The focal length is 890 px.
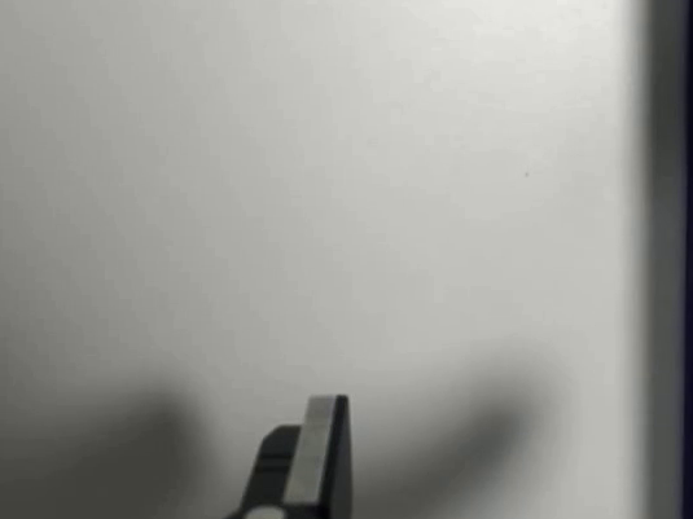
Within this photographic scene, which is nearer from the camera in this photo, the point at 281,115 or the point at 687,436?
the point at 281,115

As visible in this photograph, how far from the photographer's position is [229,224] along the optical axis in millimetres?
199

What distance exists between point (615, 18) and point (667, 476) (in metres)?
0.119

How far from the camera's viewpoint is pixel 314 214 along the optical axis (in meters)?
0.202

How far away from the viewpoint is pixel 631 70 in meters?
0.210

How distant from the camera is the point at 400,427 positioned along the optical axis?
213 millimetres

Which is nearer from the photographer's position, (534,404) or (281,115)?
(281,115)

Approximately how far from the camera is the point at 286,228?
7.92 inches

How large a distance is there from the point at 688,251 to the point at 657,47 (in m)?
0.051

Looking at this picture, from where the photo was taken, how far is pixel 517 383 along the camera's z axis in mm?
217

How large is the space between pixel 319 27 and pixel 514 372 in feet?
0.306

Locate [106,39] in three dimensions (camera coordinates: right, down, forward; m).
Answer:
(-0.048, -0.045, 0.189)

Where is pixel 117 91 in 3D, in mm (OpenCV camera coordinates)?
(-47, -34, 191)

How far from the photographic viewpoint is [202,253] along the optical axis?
199 mm

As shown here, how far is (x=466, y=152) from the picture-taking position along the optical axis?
0.206m

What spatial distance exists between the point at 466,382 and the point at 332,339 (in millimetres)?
36

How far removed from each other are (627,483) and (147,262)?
13.5cm

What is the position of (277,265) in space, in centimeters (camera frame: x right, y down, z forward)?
(-1.5, 0.2, 20.2)

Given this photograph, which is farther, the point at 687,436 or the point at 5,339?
the point at 687,436

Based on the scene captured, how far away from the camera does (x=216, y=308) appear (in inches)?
7.91

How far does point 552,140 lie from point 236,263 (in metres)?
0.079
